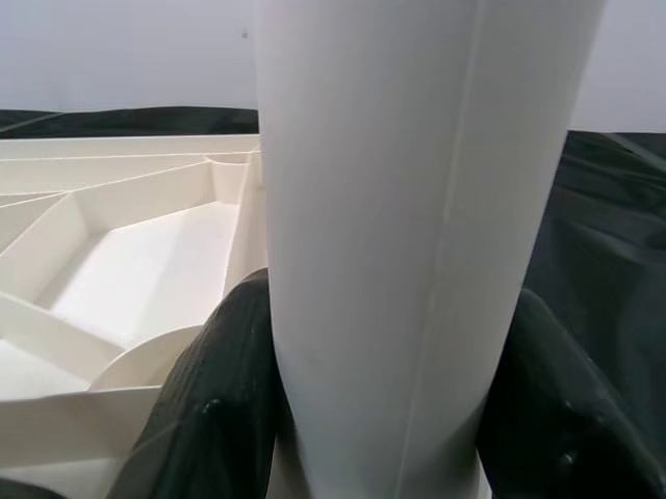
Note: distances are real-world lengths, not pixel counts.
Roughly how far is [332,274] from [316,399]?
2.0 centimetres

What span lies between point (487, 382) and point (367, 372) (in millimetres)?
19

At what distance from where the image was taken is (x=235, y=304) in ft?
0.223

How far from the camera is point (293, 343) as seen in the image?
61 millimetres

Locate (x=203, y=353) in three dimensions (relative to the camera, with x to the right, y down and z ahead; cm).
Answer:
(-1.8, 1.5, 6.0)

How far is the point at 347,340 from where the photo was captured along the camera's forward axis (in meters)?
0.056

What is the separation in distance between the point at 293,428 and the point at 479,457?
3.0 cm

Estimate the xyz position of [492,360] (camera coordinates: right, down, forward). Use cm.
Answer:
(2.3, 1.7, 6.0)

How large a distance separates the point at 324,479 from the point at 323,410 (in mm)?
13

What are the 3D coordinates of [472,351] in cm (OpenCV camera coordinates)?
(1.9, 1.5, 5.8)

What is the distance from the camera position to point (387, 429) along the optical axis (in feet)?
0.198

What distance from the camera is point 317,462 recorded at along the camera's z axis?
6.5 centimetres

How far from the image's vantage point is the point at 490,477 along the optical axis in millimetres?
61

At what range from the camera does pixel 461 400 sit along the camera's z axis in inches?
2.39

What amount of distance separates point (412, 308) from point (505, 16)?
0.037 meters

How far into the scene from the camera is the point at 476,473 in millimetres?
68

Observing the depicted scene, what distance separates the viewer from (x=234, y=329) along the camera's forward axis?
6.3cm
